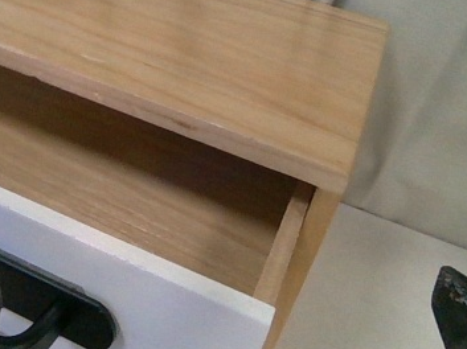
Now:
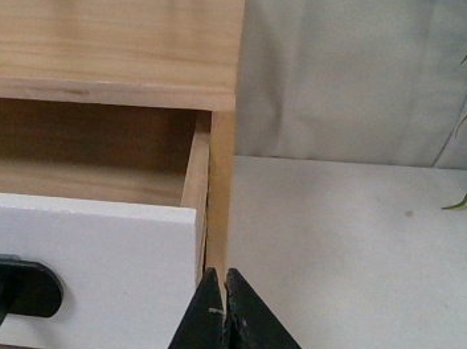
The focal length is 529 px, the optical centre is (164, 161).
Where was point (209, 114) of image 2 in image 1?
[314, 188]
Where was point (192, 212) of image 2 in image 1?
[271, 310]
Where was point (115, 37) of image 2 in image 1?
[237, 67]
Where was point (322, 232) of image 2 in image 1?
[386, 306]
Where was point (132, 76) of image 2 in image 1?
[245, 122]
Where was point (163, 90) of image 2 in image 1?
[272, 149]
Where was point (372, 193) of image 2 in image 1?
hidden
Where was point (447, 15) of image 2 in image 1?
out of view
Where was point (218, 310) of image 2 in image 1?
on the gripper
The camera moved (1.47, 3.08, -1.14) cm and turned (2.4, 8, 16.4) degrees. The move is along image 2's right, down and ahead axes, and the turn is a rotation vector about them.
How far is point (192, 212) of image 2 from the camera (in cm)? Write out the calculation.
In image 1: (271, 310)
Lens distortion: small
With the camera's turn undone = (271, 310) rotated by (-2.4, -8, -16.4) degrees = (238, 305)
Disparity in y = 305 - 212 = 93 px
Pixels from centre = 305 - 161 = 144 px
Depth = (focal length × move down - pixels from centre × move ahead) / disparity = (529 × 3.08 - 144 × (-1.14)) / 93 = (1629.32 - (-164.16)) / 93 = 1793.48 / 93 = 19.3 cm
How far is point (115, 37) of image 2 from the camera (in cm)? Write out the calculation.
In image 1: (237, 67)
Lens distortion: small
With the camera's turn undone = (237, 67) rotated by (-2.4, -8, -16.4) degrees = (138, 84)
Disparity in y = 84 - 37 = 47 px
Pixels from centre = 84 - 161 = -77 px
Depth = (focal length × move down - pixels from centre × move ahead) / disparity = (529 × 3.08 - (-77) × (-1.14)) / 47 = (1629.32 - 87.78) / 47 = 1541.54 / 47 = 32.8 cm
